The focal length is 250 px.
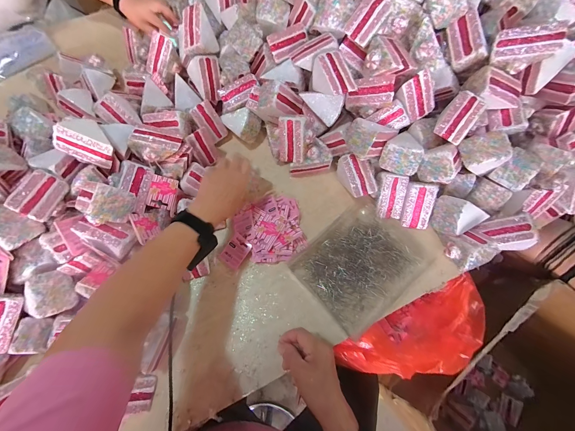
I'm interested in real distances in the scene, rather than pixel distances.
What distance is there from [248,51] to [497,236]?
0.627 m

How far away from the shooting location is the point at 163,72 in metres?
0.584

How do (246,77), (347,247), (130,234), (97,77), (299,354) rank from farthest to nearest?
1. (97,77)
2. (246,77)
3. (347,247)
4. (130,234)
5. (299,354)

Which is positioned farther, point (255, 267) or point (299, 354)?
point (255, 267)

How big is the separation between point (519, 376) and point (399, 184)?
5.292ft

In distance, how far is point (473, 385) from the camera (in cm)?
123.2

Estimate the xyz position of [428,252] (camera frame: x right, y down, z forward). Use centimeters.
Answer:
(27.7, 7.3, 49.4)

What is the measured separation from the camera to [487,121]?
0.503 m

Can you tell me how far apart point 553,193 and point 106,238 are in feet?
2.598

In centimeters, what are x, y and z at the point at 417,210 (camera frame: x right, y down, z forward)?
(25.7, -0.9, 49.8)

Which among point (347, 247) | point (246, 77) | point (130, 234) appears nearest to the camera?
point (130, 234)

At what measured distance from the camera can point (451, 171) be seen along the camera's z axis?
437 millimetres

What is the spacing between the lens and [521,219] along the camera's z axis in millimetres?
459

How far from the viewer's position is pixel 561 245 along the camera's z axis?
2.513ft

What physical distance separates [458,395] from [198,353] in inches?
52.82

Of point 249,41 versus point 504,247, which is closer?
point 504,247

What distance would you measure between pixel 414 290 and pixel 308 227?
0.233m

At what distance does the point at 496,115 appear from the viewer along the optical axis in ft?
1.623

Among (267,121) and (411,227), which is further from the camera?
(267,121)

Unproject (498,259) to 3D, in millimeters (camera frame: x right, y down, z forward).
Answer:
(1222, 255, 1454)

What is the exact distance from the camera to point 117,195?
1.335 feet

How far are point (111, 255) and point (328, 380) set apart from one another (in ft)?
1.275

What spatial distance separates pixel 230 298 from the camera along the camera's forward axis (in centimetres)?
47.9
